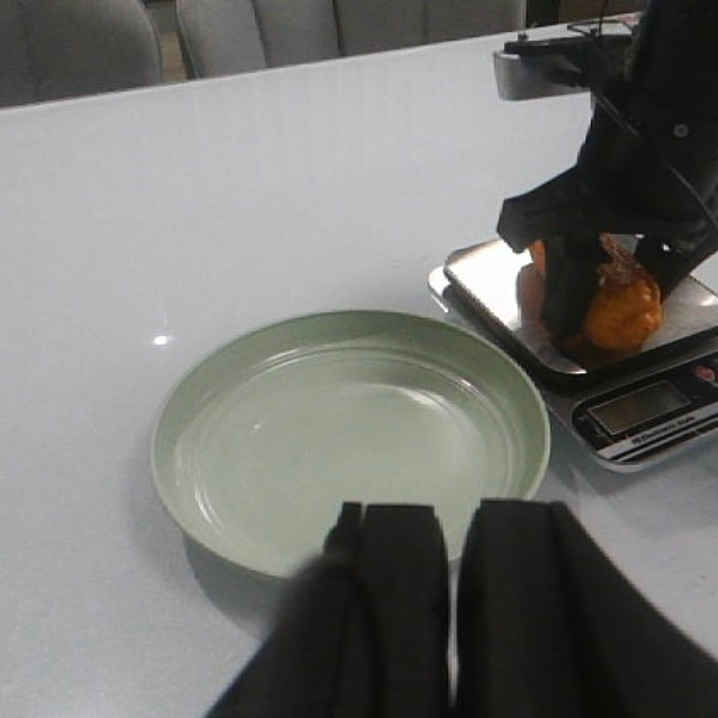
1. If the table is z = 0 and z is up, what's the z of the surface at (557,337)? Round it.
About 4 cm.
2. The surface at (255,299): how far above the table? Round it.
About 0 cm.
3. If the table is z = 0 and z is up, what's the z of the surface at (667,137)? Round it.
About 17 cm.
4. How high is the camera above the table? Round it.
About 32 cm.
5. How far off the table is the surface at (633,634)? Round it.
About 25 cm.
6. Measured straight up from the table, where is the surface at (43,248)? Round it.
About 0 cm.
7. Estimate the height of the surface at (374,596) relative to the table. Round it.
About 24 cm.
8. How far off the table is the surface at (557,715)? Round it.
About 24 cm.
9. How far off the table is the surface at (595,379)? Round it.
About 3 cm.
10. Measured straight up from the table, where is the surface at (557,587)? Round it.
About 24 cm.
